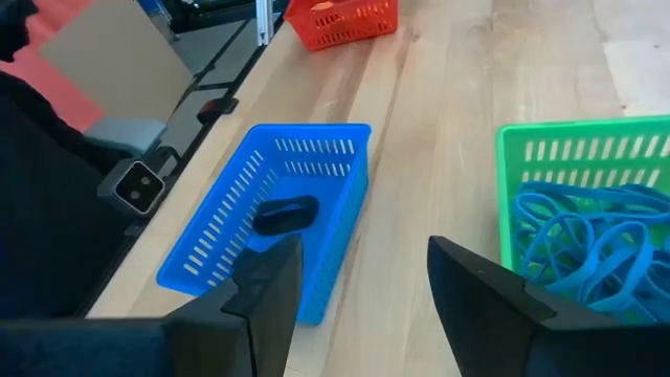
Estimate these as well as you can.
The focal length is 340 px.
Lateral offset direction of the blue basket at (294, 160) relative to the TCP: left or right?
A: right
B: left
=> B
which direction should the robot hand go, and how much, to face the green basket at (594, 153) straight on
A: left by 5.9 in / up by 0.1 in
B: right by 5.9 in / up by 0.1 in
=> B
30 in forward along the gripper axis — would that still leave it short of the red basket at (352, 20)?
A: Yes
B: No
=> B
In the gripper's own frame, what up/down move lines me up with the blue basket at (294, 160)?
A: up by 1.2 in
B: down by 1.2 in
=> B
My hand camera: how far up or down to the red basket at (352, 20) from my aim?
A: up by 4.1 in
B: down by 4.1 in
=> A
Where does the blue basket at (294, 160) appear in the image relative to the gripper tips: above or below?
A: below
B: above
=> B
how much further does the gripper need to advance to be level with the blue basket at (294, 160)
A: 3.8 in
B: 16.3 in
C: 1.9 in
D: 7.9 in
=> D
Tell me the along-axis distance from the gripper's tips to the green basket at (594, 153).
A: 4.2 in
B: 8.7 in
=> A
